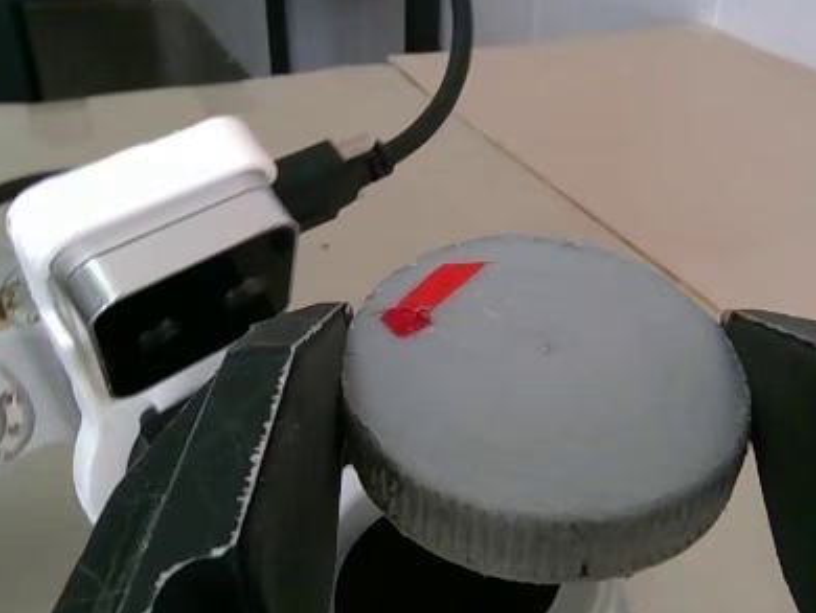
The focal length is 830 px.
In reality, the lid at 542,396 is 4.4cm wide.
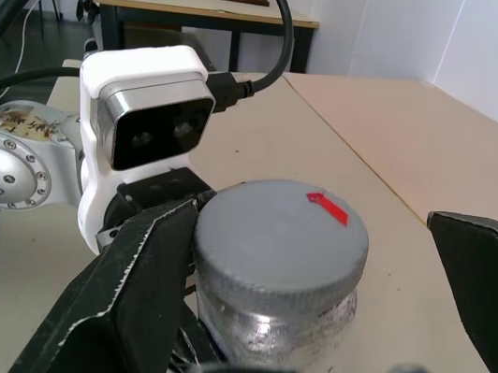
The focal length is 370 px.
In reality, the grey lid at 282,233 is 4.4cm wide.
